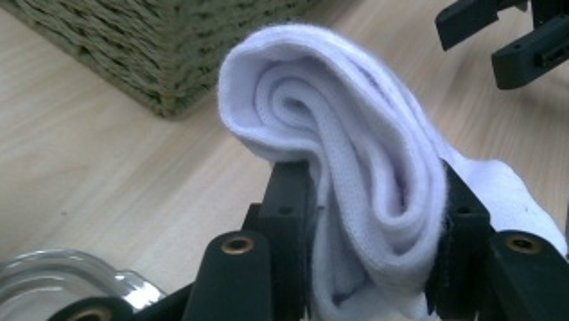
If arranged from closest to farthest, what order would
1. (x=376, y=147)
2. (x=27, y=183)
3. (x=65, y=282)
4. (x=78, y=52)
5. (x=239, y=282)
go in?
(x=239, y=282), (x=376, y=147), (x=65, y=282), (x=27, y=183), (x=78, y=52)

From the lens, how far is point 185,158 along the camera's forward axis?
0.658 feet

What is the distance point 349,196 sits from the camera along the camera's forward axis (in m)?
0.081

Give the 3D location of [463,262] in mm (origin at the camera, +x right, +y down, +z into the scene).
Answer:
(34, 19, 70)

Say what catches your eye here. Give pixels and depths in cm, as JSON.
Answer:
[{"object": "worktop", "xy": [49, 158], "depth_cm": 18.5}, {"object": "folded white cloth", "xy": [363, 165], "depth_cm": 8.3}, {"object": "woven green basket", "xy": [173, 4], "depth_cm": 15.6}]

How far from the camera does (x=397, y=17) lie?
1.035ft

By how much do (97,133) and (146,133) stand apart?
0.071 feet

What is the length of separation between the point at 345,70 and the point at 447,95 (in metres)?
0.226

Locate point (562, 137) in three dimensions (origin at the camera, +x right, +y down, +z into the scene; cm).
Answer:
(21.7, -1.8, 28.2)

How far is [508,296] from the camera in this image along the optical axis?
2.19 inches

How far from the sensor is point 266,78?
0.088 metres

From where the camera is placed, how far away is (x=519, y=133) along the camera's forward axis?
27.1cm

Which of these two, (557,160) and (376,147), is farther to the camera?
(557,160)

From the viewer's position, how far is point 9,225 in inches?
6.57

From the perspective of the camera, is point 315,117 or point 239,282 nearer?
point 239,282

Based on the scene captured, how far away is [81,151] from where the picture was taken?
0.625 ft

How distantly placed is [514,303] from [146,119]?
19.1 centimetres

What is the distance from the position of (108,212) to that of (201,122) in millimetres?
65
